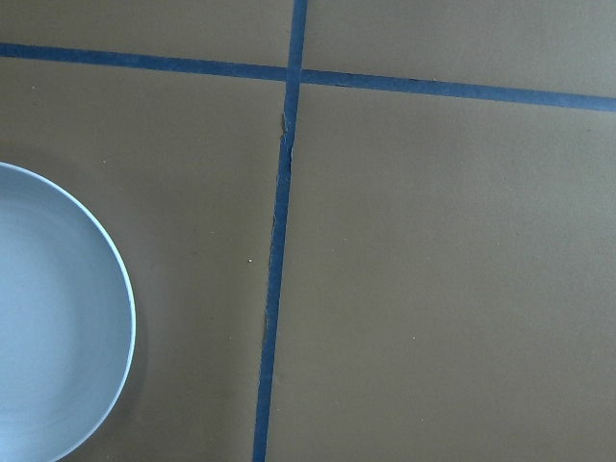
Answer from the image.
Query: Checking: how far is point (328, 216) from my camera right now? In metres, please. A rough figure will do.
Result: 0.33 metres
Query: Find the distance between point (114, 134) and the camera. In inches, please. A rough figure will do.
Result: 13 inches
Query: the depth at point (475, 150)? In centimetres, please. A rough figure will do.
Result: 33 centimetres
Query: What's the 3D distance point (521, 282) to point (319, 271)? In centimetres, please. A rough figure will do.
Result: 15 centimetres
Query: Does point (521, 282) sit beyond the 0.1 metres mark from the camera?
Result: yes
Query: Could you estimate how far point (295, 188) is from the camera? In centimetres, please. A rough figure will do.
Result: 33 centimetres
